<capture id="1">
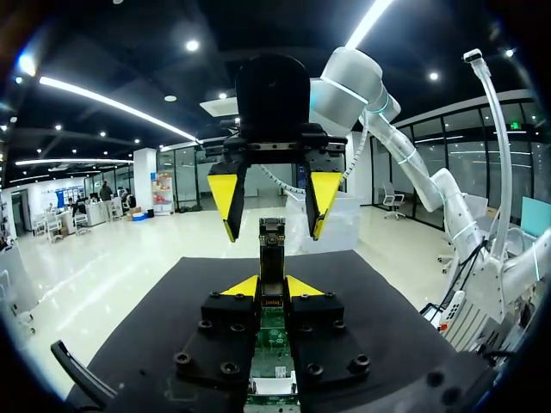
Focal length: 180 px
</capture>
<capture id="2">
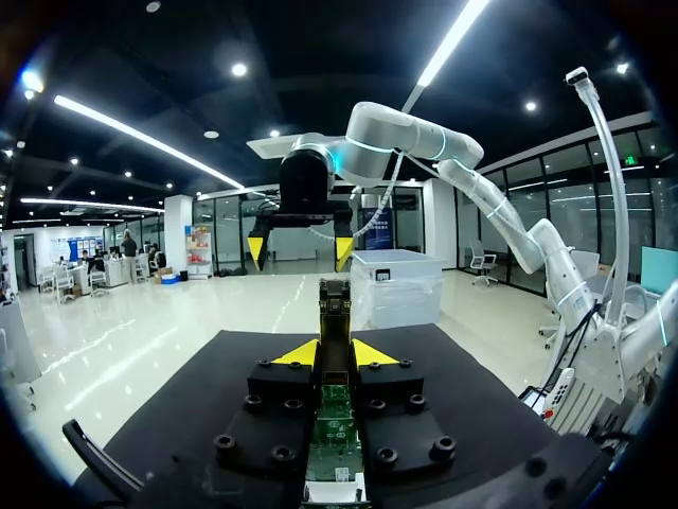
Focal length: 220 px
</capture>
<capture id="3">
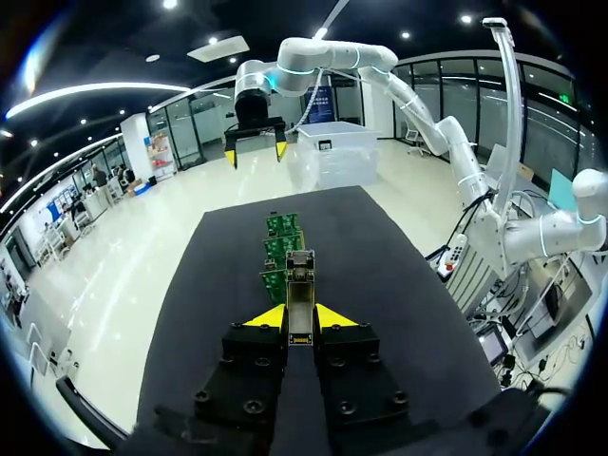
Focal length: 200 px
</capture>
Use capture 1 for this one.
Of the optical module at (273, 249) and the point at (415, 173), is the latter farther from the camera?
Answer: yep
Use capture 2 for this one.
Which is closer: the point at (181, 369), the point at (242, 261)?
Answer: the point at (181, 369)
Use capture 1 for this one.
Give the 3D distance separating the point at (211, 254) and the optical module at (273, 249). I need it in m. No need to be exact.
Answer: around 2.7 meters
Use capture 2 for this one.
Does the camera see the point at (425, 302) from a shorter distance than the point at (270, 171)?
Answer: yep
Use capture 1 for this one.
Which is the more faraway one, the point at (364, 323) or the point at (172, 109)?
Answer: the point at (172, 109)
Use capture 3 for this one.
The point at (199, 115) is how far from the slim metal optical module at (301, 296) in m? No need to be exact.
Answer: around 6.2 meters
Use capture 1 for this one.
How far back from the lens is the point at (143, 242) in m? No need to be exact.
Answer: around 2.9 meters
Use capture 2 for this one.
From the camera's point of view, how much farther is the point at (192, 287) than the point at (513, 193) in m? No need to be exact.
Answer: around 0.9 meters
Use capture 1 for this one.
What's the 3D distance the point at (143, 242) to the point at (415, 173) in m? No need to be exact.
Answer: around 4.1 meters
